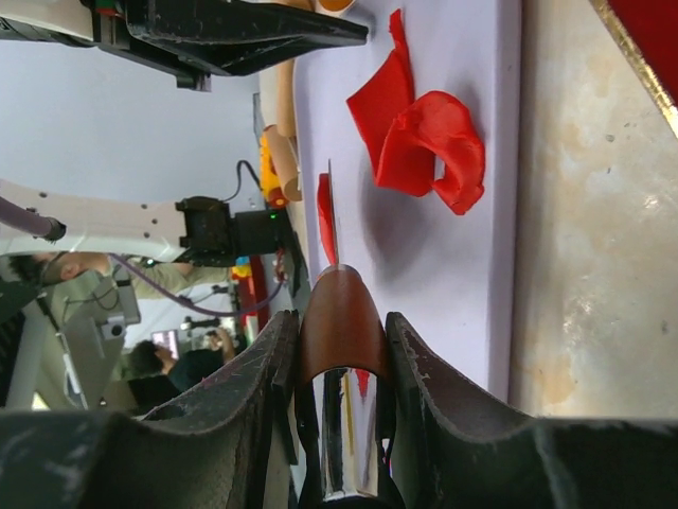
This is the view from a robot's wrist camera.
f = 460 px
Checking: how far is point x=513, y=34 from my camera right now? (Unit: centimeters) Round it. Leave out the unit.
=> 14
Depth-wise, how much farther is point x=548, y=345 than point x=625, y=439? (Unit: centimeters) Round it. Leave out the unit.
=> 11
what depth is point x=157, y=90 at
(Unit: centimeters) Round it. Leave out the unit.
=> 78
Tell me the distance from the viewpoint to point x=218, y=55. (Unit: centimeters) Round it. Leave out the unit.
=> 24
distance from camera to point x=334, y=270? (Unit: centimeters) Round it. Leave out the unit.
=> 16
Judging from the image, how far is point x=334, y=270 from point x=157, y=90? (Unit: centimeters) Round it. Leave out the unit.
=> 74
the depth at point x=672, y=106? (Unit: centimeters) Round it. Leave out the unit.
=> 8
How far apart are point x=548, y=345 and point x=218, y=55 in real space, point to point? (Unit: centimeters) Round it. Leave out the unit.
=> 21
